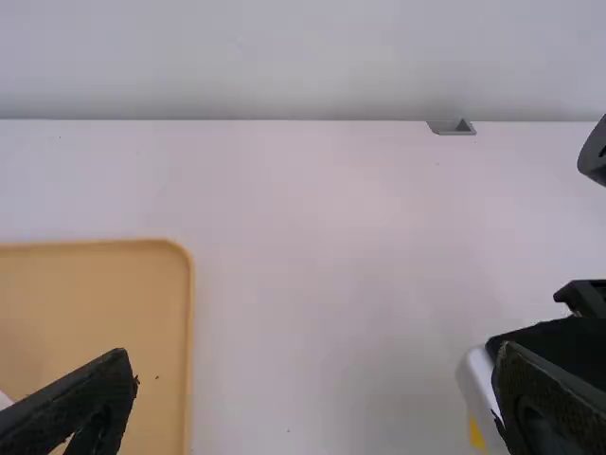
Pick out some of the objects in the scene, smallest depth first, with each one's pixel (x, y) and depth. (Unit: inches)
- orange plastic tray: [62, 306], 10.8 in
- white object: [347, 272], 13.1 in

